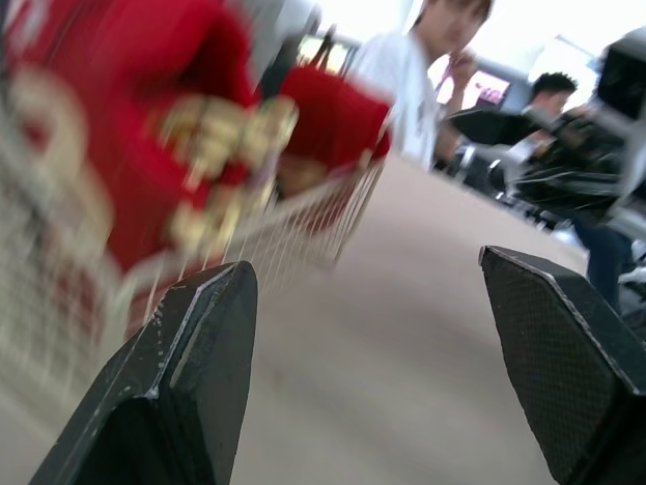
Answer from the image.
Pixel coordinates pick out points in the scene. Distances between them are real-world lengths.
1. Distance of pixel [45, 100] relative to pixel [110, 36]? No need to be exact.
~3 centimetres.
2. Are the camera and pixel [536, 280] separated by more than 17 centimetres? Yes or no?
No.
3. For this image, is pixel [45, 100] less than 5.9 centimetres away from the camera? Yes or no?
No.
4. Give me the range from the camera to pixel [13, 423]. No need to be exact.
~18 centimetres.
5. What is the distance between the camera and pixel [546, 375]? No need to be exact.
~7 centimetres.
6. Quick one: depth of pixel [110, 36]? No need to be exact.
~10 centimetres.
